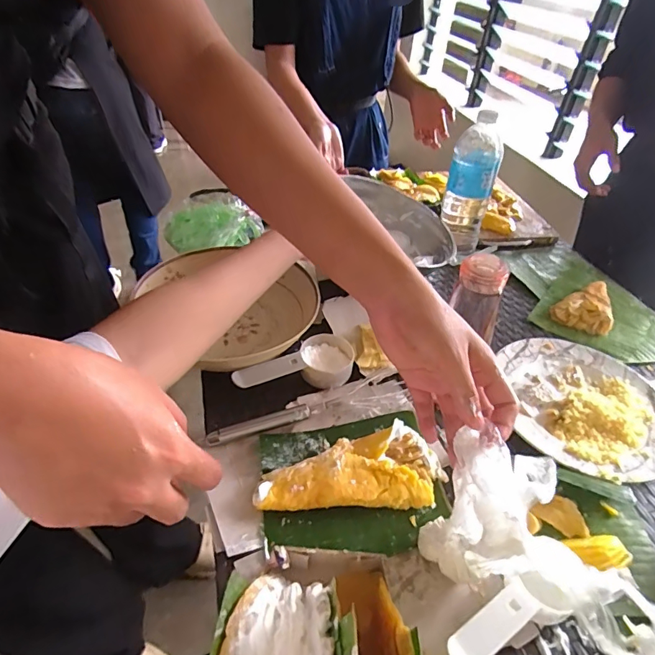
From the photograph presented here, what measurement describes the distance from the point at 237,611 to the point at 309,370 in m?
0.280

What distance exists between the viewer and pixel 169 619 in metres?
0.996

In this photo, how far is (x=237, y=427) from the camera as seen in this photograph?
49.8 cm

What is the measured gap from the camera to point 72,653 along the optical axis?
2.523ft

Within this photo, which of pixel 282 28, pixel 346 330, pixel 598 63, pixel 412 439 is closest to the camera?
pixel 412 439

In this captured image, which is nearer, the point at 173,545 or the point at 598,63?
the point at 173,545

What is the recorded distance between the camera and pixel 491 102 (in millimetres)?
2468

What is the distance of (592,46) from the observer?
1501mm

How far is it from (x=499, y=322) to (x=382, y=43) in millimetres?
716

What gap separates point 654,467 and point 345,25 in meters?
1.119

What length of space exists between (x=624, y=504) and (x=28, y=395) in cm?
54.9

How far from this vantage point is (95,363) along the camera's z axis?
214mm

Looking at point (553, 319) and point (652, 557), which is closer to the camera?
point (652, 557)

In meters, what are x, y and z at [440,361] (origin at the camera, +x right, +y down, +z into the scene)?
(0.078, 0.024, 0.306)

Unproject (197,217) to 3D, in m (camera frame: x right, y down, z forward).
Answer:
(-0.233, -0.197, 0.799)

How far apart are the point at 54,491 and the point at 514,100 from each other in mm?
2733

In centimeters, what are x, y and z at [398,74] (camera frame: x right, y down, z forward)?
(17.1, -60.6, 106.7)

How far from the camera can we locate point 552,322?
715 mm

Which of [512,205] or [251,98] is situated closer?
[251,98]

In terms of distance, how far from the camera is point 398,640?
313 millimetres

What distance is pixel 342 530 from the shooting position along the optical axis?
1.418 feet

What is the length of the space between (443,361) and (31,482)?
241mm

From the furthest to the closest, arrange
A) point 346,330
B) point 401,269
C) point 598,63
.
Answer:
point 598,63, point 346,330, point 401,269
